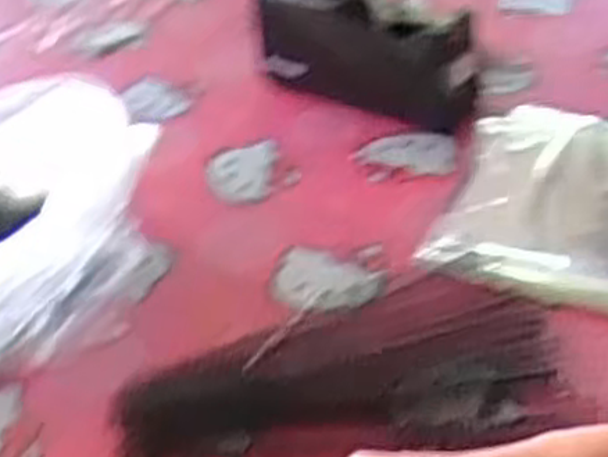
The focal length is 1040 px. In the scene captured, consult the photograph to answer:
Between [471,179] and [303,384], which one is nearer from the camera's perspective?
[303,384]

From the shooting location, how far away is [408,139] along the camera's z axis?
0.876 m

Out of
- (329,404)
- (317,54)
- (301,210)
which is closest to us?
(329,404)

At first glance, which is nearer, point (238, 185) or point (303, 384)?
point (303, 384)

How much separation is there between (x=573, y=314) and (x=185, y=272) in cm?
28.1

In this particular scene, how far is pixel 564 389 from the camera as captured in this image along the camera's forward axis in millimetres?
645

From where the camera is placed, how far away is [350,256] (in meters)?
0.765

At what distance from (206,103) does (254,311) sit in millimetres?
259

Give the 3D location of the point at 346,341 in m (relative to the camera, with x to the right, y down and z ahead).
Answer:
(0.027, 0.073, 0.675)

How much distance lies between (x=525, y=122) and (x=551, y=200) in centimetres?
10.5

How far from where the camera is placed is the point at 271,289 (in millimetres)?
736

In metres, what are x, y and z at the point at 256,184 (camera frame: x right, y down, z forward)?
(-0.039, -0.036, 0.847)

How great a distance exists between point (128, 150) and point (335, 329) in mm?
233

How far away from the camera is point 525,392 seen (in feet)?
2.105

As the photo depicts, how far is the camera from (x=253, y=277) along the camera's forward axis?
775 millimetres

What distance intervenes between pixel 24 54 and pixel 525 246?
61.7cm

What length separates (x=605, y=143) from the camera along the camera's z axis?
33.29 inches

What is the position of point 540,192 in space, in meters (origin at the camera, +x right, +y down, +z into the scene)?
(0.183, -0.028, 0.799)

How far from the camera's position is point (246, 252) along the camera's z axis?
2.609 feet

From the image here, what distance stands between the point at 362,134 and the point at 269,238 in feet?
0.461

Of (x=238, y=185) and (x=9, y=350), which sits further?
(x=238, y=185)

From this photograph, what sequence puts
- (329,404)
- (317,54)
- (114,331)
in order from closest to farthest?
(329,404)
(114,331)
(317,54)

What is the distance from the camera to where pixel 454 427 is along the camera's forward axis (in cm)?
62.6
